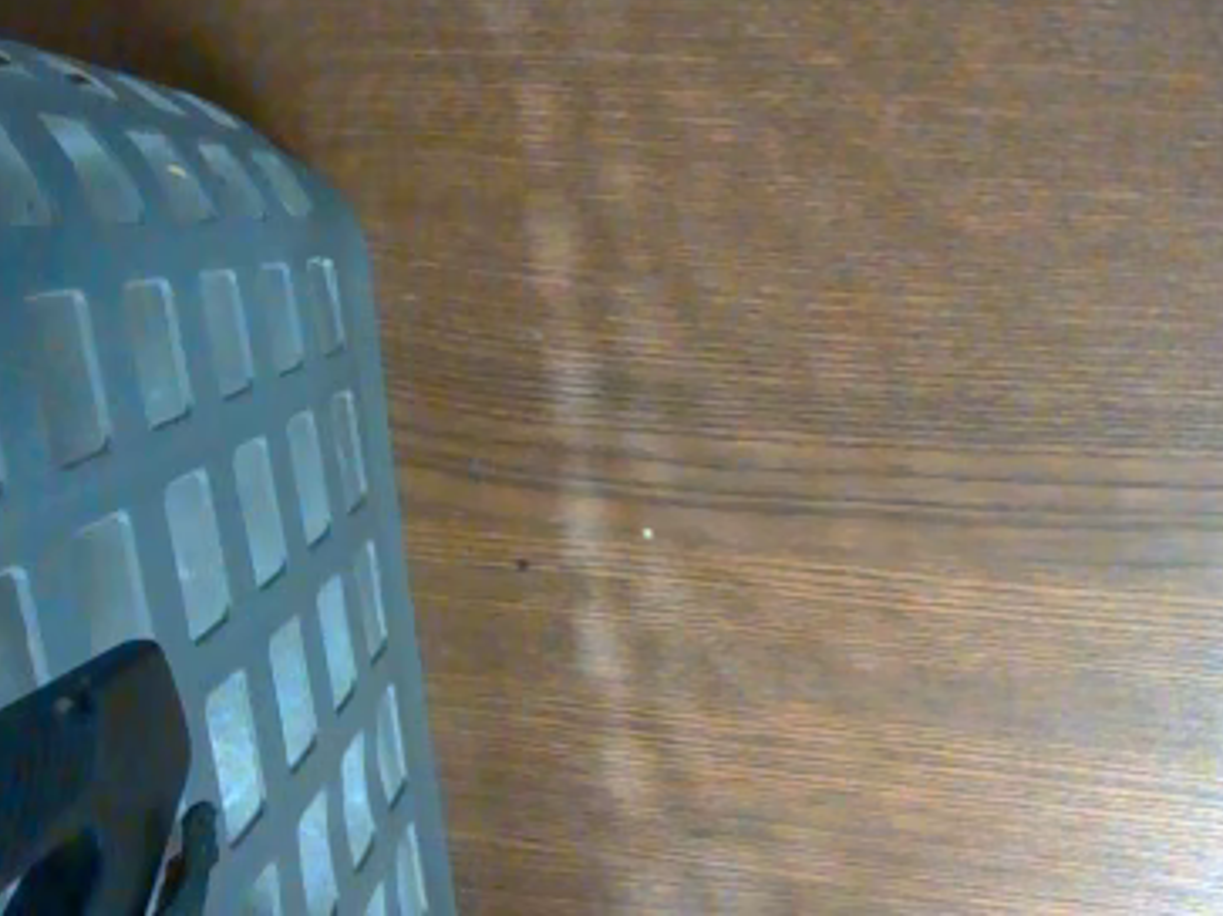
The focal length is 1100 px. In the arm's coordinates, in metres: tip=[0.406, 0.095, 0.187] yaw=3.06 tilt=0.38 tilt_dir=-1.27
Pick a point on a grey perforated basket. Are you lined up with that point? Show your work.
Grey perforated basket: pixel (21, 382)
Where the gripper would land: (844, 363)
Error right in the picture ≈ -0.105 m
Error up in the picture ≈ 0.017 m
Picture right, in the arm's axes = (cos(yaw), sin(yaw)) = (cos(3.06), sin(3.06)) = (-0.997, 0.082)
Picture up, in the arm's axes = (-sin(yaw), cos(yaw)) = (-0.082, -0.997)
Move = error right * picture right + error up * picture up = -0.105 * (-0.997, 0.082) + 0.017 * (-0.082, -0.997) = (0.103, -0.026) m
Target = tip + move = (0.406, 0.095) + (0.103, -0.026) = (0.509, 0.069) m
Distance to move = sqrt(0.103^2 + (-0.026)^2) = 0.106 m
Lined up (within 0.02 m)? 0.106 >= 0.02, so no
